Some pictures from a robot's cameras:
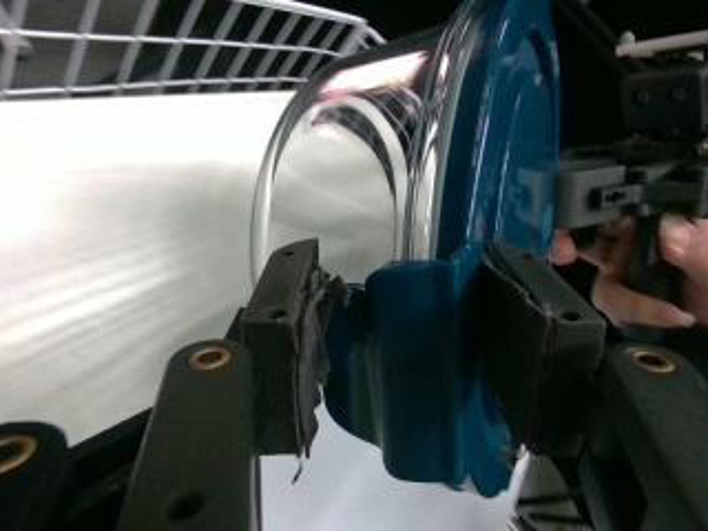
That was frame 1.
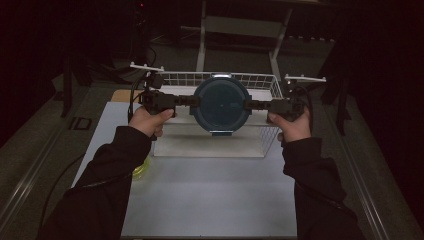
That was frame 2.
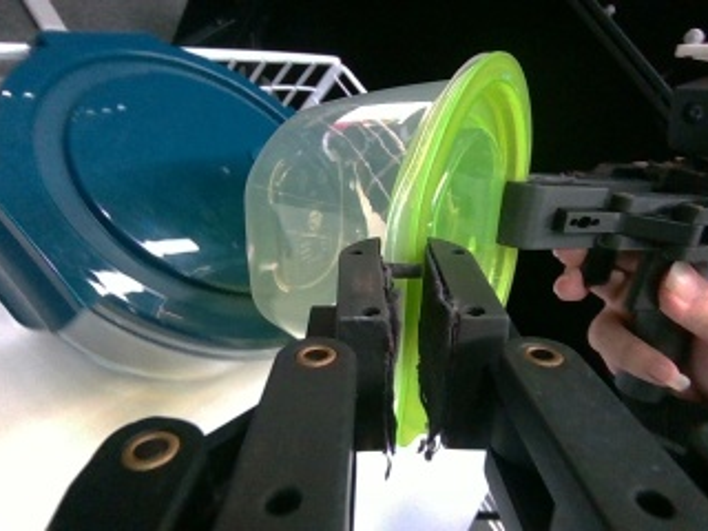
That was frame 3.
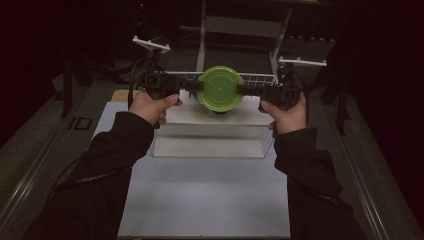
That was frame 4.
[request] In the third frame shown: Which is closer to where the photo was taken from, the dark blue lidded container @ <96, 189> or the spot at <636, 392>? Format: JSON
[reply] {"estimate": "dark blue lidded container @ <96, 189>"}
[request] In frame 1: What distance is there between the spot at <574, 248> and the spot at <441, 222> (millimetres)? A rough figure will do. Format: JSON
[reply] {"estimate_mm": 212}
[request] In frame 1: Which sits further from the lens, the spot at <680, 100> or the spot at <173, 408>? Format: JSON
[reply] {"estimate": "spot at <680, 100>"}
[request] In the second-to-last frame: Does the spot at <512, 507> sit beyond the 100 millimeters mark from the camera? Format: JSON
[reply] {"estimate": false}
